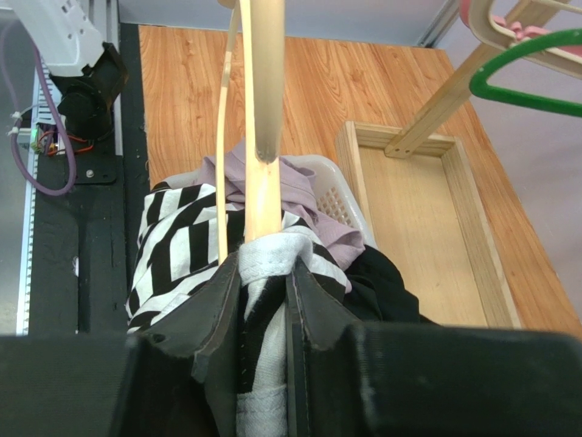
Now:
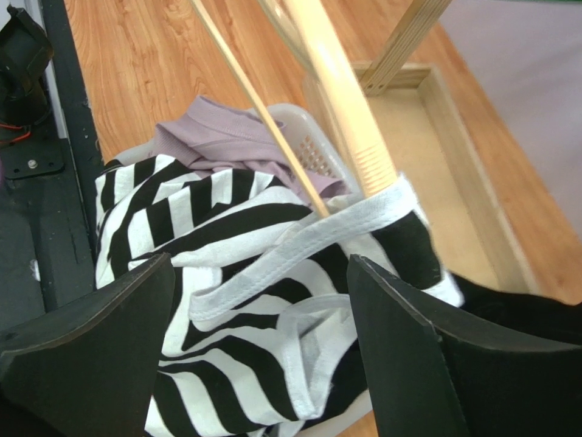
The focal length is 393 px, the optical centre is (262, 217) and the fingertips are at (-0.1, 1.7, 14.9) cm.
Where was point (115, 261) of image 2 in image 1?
[155, 267]
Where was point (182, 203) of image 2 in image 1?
[219, 228]
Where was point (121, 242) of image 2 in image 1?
[163, 252]
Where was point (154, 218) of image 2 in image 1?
[194, 236]
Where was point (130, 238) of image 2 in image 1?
[171, 250]
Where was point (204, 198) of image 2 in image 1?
[238, 226]
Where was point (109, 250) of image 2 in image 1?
[150, 258]
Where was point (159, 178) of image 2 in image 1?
[201, 203]
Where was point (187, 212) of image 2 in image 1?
[222, 236]
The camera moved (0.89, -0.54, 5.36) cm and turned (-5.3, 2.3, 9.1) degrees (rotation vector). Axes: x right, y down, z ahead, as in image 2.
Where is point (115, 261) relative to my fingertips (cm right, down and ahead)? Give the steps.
In image 1: (155, 267)
Lens distortion: small
With the camera's turn undone = (155, 267) rotated by (5.3, -2.3, -9.1) degrees = (145, 248)
Parallax in x = 145 − 115 = 30 px
Pixels from centre = 145 − 262 = -117 px
Depth = (focal length × move right − pixels from centre × move ahead) / parallax = (393 × 0.89 − (-117) × 5.36) / 30 = (349.77 − (-627.12)) / 30 = 976.89 / 30 = 32.6 cm
Right of the camera = (x − centre x) × depth / focal length = (115 − 262) × 32.6 / 393 = -12.2 cm
Down from the camera = (y − centre y) × depth / focal length = (261 − 217) × 32.6 / 393 = 3.6 cm
Offset = (right, down, depth) − fingertips = (-12.2, 3.6, 32.6) − (-0.1, 1.7, 14.9) = (-12.1, 1.9, 17.7) cm
Between the fingers? no
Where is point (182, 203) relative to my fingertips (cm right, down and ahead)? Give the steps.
In image 1: (219, 228)
Lens distortion: small
With the camera's turn undone = (219, 228) rotated by (5.3, -2.3, -9.1) degrees = (202, 200)
Parallax in x = 202 − 182 = 20 px
Pixels from centre = 202 − 262 = -60 px
Depth = (focal length × move right − pixels from centre × move ahead) / parallax = (393 × 0.89 − (-60) × 5.36) / 20 = (349.77 − (-321.6)) / 20 = 671.37 / 20 = 33.6 cm
Right of the camera = (x − centre x) × depth / focal length = (182 − 262) × 33.6 / 393 = -6.8 cm
Down from the camera = (y − centre y) × depth / focal length = (203 − 217) × 33.6 / 393 = -1.2 cm
Offset = (right, down, depth) − fingertips = (-6.8, -1.2, 33.6) − (-0.1, 1.7, 14.9) = (-6.7, -2.9, 18.7) cm
Between the fingers? no
